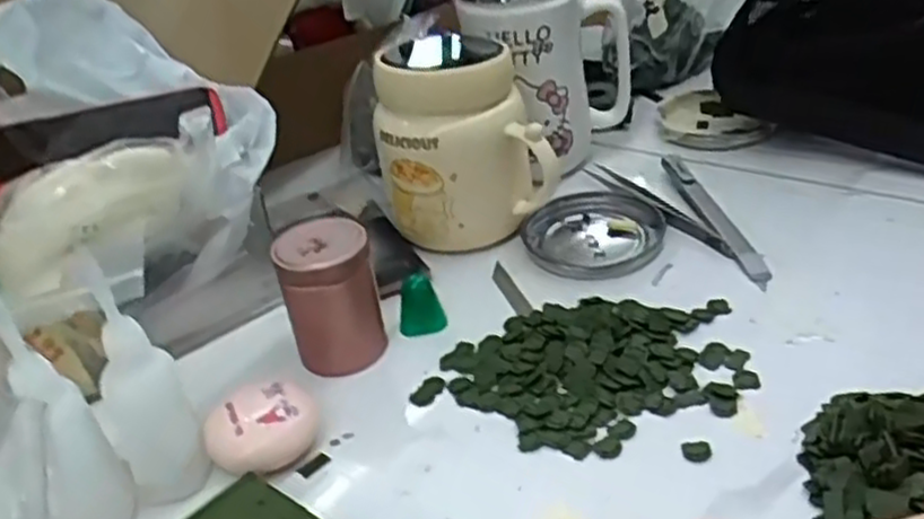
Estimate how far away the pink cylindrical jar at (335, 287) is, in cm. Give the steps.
Endpoints: (311, 218), (356, 372)
True span ≈ 7.7 cm
Apparent span = √((356 - 311)² + (372 - 218)²) = 160 px
Focal length ≈ 840 px
Depth = focal length × true span / apparent span = 840 × 7.7 / 160 = 40.4 cm
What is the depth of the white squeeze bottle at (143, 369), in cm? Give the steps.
Endpoints: (79, 249), (184, 498)
True span ≈ 10.9 cm
Apparent span = √((184 - 79)² + (498 - 249)²) = 270 px
Depth = focal length × true span / apparent span = 840 × 10.9 / 270 = 33.9 cm
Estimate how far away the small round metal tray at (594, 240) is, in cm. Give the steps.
Endpoints: (520, 235), (665, 235)
True span ≈ 8.3 cm
Apparent span = 665 - 520 = 145 px
Depth = focal length × true span / apparent span = 840 × 8.3 / 145 = 48.1 cm
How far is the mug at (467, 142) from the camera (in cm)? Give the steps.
Endpoints: (466, 35), (466, 252)
True span ≈ 12.5 cm
Apparent span = 252 - 35 = 217 px
Depth = focal length × true span / apparent span = 840 × 12.5 / 217 = 48.4 cm
